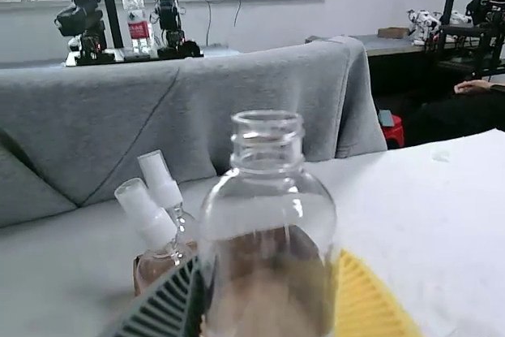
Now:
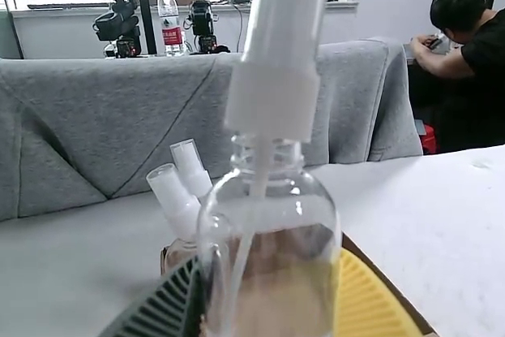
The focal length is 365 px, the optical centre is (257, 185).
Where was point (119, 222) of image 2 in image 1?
[91, 230]
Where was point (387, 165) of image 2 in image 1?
[354, 161]
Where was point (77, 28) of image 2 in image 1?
[38, 20]
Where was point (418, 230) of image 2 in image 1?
[382, 225]
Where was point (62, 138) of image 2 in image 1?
[27, 149]
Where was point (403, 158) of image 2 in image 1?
[369, 154]
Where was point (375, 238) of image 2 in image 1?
[342, 234]
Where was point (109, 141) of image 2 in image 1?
[77, 150]
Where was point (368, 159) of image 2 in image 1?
[335, 156]
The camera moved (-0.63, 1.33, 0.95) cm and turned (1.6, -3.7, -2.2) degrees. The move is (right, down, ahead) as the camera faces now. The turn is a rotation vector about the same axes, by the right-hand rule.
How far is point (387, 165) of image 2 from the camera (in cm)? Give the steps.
Same point in image 1: (354, 161)
Lens distortion: small
Without the rotation = (354, 161) rotated by (-1.6, 3.7, 2.2) degrees = (380, 175)
Parallax in y = 175 - 165 = 10 px
Pixels from centre = 175 - 185 = -10 px
Depth = (focal length * move down - pixels from centre * move ahead) / parallax = (365 * 1.33 - (-10) * 0.95) / 10 = (485.45 - (-9.5)) / 10 = 494.95 / 10 = 49.5 cm
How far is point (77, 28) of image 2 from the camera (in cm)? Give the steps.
Same point in image 1: (38, 20)
Lens distortion: small
Without the rotation = (38, 20) rotated by (-1.6, 3.7, 2.2) degrees = (77, 30)
Parallax in y = 30 - 28 = 2 px, too small to triangulate
Depth: about 188.7 cm
